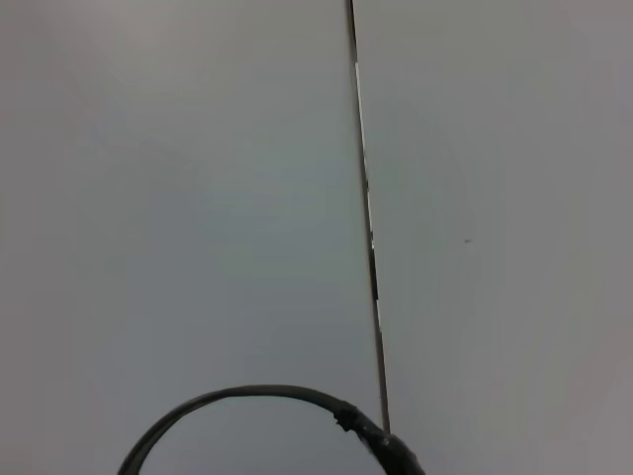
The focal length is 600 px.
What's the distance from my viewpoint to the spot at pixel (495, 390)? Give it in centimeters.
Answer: 45.1 centimetres
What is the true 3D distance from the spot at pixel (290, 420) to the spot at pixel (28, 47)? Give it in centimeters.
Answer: 40.5 centimetres
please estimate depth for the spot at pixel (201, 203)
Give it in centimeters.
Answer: 50.8 centimetres
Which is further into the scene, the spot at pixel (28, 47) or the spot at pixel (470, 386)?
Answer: the spot at pixel (28, 47)
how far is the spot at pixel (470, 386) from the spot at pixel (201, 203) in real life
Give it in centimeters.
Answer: 26.2 centimetres
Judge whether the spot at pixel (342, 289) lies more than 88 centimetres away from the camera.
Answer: no
